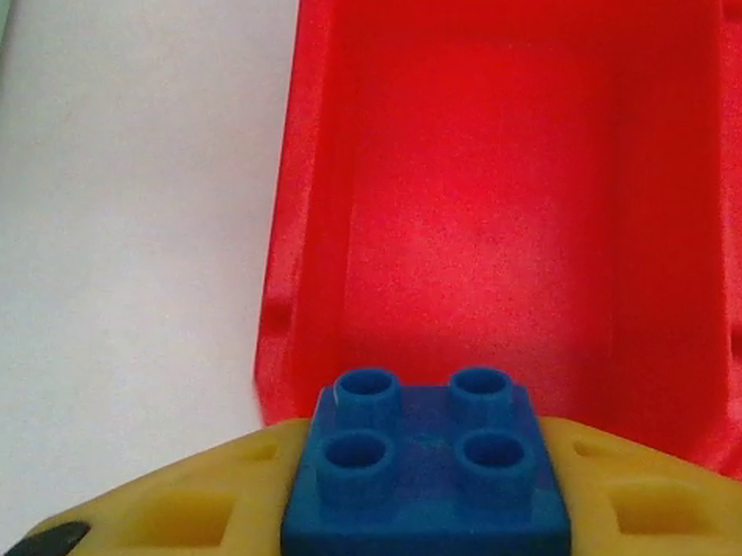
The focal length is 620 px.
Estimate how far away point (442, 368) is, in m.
0.217
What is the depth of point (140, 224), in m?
0.227
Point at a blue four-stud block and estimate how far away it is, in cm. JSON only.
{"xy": [429, 476], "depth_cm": 7.5}
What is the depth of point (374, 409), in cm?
8.4
